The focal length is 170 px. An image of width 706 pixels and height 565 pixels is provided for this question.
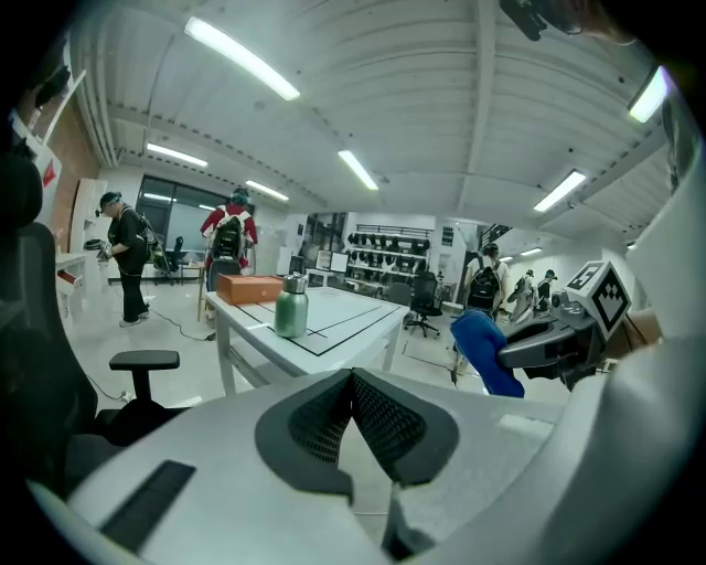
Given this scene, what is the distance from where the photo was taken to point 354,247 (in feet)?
13.258

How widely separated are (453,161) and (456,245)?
9.183 ft

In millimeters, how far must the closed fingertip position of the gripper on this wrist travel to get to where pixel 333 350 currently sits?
254

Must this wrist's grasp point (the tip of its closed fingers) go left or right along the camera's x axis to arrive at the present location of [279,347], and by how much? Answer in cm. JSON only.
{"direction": "left", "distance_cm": 15.5}

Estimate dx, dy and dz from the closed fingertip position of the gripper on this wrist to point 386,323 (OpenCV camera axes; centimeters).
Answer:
(11.7, 9.0, 47.8)

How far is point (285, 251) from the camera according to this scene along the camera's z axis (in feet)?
18.025

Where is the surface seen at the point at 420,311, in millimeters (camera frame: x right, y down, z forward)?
(1376, 547, 3172)

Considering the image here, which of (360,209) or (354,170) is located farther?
(360,209)

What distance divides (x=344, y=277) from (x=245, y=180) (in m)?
3.800

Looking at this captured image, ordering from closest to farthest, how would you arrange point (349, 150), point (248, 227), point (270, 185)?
point (248, 227) < point (349, 150) < point (270, 185)

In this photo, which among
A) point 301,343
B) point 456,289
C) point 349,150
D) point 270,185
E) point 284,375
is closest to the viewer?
point 301,343

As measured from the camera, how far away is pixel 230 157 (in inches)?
92.15

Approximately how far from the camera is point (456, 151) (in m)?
1.823

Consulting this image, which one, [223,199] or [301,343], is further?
[223,199]

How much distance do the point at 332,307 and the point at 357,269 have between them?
3403mm

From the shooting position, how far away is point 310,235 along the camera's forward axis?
17.228 feet

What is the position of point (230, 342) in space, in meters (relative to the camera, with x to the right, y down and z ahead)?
(-0.497, 0.238, 0.573)

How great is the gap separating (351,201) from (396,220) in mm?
1422

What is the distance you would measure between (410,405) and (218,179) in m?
5.947

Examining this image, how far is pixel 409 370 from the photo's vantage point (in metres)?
1.777

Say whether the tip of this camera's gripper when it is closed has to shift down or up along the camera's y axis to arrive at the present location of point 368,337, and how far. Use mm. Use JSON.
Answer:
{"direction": "down", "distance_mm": 93}

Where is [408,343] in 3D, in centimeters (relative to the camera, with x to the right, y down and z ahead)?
(91.4, 95.8, 253.0)

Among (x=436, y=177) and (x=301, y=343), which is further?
(x=436, y=177)

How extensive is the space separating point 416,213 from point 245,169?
14.134 feet

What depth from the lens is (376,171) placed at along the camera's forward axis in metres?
2.910

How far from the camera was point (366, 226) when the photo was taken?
4656 millimetres

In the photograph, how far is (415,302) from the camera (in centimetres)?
334.7
